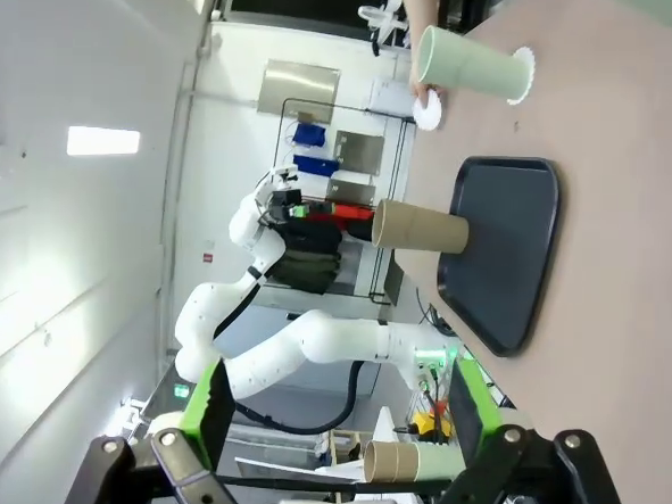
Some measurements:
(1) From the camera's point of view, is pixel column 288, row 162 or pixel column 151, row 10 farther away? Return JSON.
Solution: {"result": "pixel column 288, row 162"}
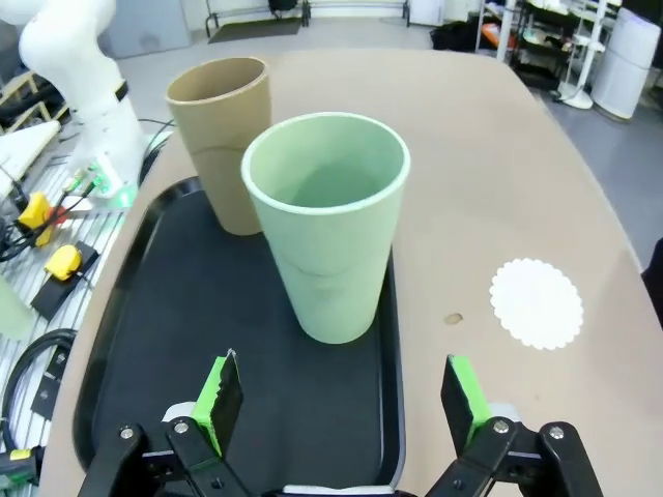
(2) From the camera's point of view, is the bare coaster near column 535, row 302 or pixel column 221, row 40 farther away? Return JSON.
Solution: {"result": "pixel column 221, row 40"}
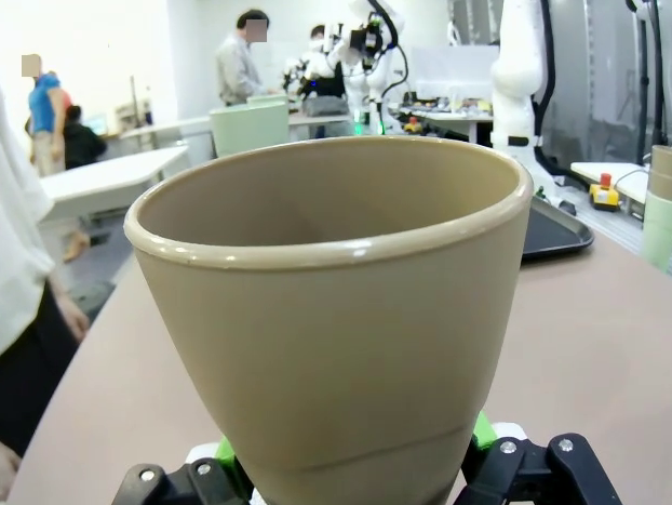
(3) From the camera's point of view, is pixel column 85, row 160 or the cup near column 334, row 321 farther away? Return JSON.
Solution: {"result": "pixel column 85, row 160"}
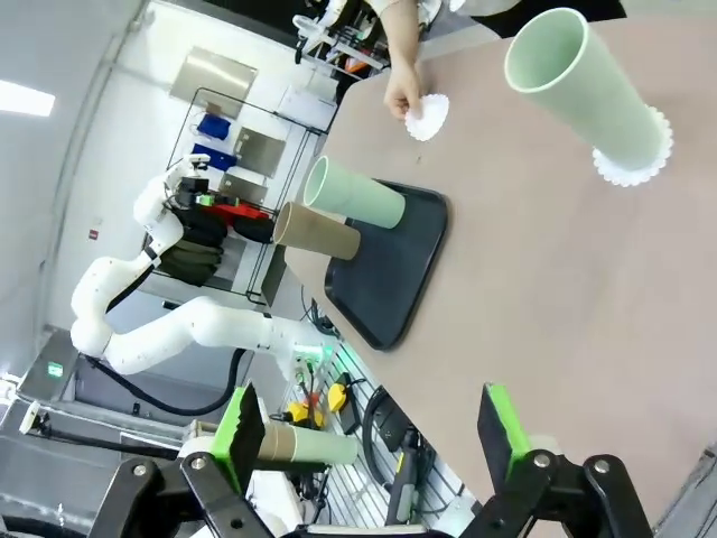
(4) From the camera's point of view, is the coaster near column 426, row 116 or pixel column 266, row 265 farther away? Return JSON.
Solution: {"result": "pixel column 266, row 265"}
